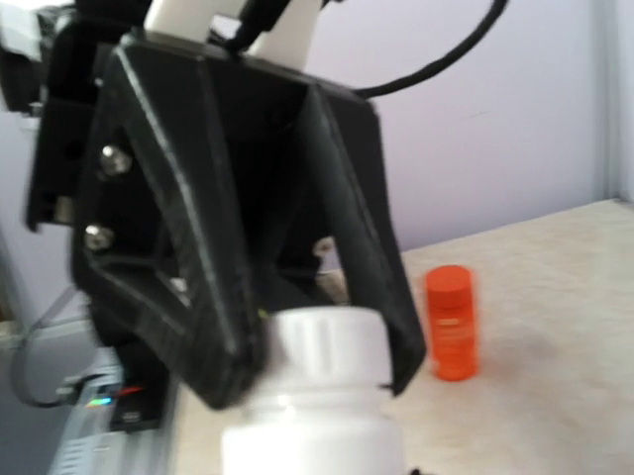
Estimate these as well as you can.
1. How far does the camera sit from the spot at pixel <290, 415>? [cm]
Roughly 7.6 cm
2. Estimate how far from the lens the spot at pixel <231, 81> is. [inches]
Roughly 4.8 in
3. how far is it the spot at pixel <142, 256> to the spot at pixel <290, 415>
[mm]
Roughly 65 mm
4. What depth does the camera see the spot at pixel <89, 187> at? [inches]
Roughly 4.4 in
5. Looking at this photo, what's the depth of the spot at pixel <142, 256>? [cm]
Roughly 12.3 cm
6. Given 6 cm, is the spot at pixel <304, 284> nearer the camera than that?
Nope
